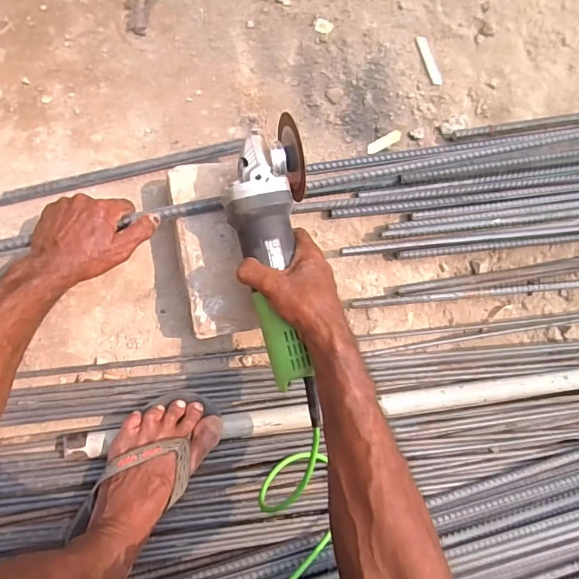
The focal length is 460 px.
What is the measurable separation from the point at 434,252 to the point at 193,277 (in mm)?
354

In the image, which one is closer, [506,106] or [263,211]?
[263,211]

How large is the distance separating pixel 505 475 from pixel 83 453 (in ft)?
1.90

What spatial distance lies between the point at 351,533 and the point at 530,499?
0.44m

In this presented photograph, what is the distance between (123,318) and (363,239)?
35.5 centimetres

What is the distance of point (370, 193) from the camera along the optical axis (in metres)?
0.66

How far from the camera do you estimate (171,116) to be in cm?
62.4

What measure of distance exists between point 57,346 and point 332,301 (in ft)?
1.23

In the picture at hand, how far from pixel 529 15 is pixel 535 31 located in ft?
0.08

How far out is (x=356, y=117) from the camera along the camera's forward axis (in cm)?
66.9

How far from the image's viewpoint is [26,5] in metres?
0.61

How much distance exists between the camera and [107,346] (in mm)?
595

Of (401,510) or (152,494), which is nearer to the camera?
(401,510)

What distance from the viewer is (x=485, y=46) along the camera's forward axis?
0.68 meters

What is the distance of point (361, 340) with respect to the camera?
2.163 ft

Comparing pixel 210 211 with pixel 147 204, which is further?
pixel 147 204

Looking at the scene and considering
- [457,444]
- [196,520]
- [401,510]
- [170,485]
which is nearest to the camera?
[401,510]

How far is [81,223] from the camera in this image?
0.47 m

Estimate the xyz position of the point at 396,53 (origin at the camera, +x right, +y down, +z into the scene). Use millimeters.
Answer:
(156, -344, 666)

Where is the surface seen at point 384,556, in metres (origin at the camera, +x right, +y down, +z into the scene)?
(0.071, 0.200, 0.341)

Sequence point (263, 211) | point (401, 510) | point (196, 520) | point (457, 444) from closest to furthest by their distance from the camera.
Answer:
point (401, 510)
point (263, 211)
point (196, 520)
point (457, 444)

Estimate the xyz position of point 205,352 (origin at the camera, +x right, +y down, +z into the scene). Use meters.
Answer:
(-0.113, 0.084, 0.610)

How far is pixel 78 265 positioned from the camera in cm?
46.7
